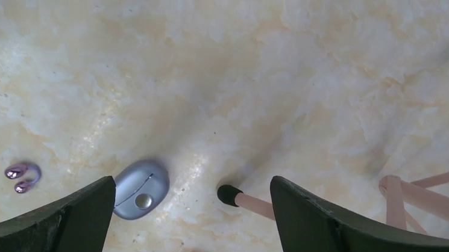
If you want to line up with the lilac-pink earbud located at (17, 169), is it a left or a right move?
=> left
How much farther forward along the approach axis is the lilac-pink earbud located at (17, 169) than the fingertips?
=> about 6.1 centimeters
